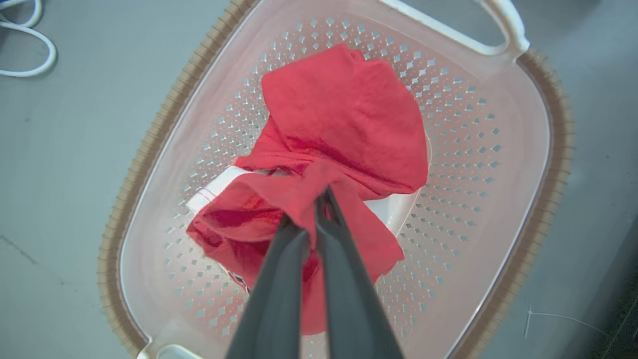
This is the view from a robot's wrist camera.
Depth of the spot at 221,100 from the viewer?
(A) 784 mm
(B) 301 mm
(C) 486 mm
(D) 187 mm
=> (D)
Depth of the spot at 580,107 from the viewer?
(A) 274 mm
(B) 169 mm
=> (A)
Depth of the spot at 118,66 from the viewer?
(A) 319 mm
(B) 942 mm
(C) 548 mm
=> (A)
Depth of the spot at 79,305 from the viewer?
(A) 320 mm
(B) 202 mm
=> (A)
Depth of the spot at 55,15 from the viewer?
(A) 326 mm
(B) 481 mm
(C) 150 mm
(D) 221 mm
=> (A)
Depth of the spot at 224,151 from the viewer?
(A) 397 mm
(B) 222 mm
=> (B)
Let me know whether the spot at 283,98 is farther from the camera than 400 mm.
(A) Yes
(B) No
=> (B)
